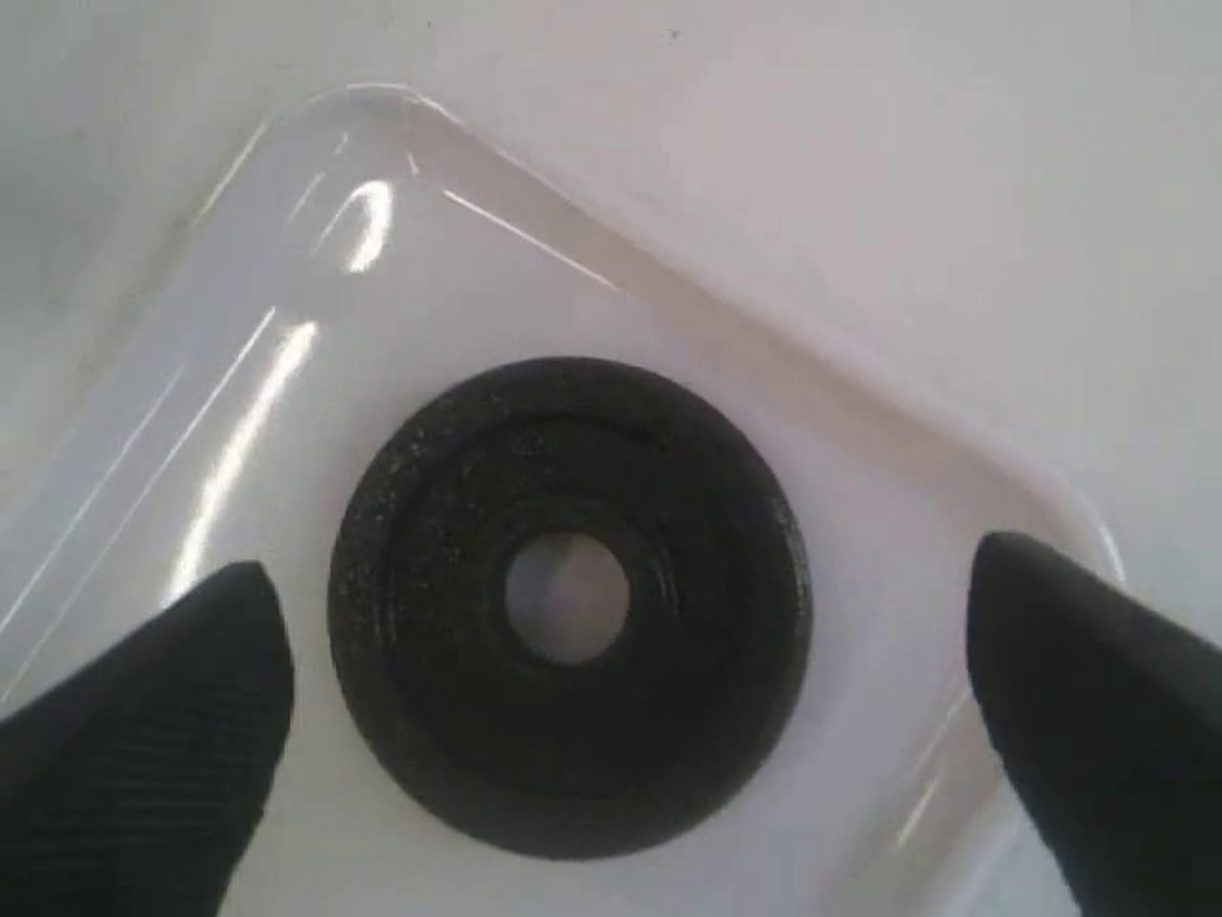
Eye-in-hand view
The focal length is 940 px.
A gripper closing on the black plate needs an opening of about 9.2 centimetres.
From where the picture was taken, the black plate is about 17.5 centimetres away.
